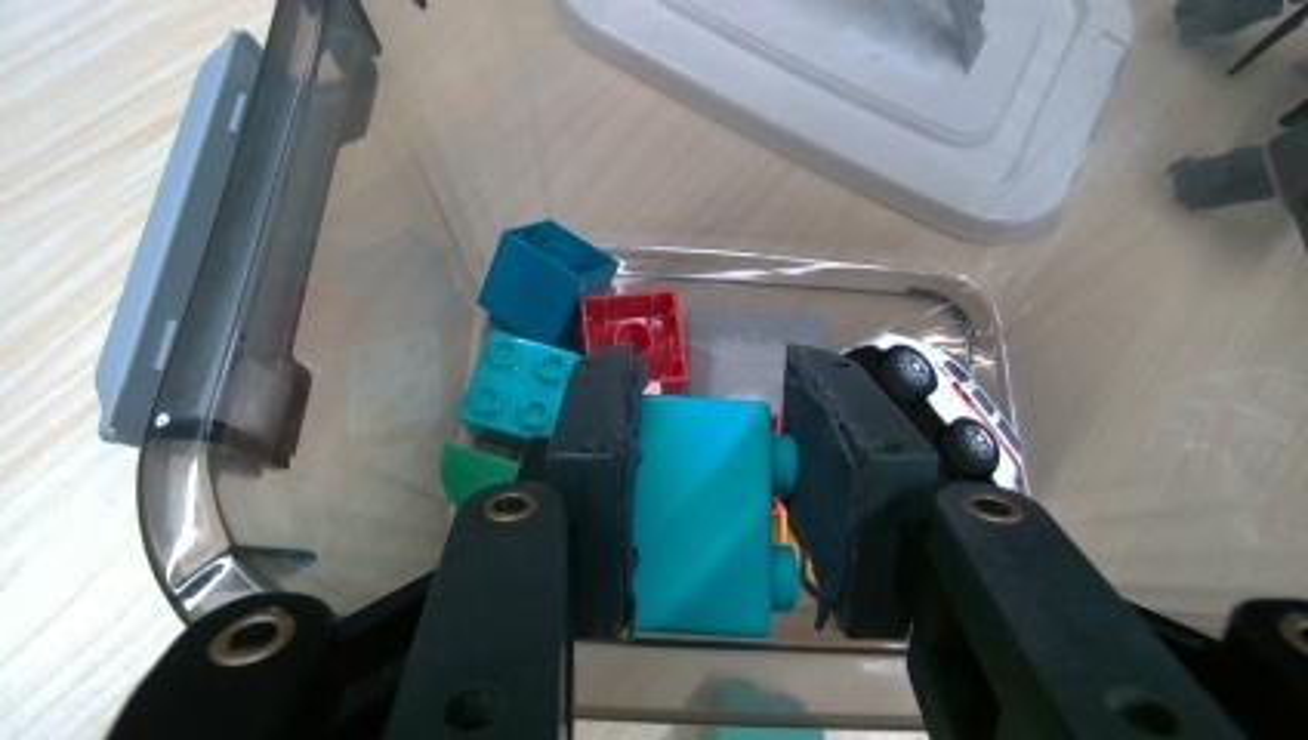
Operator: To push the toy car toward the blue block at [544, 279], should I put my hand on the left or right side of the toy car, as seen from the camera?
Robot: right
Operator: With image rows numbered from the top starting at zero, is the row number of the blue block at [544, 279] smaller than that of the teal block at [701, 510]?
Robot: yes
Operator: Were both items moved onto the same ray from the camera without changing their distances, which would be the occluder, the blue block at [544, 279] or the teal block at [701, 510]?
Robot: the teal block
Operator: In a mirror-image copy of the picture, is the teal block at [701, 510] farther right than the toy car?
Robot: yes
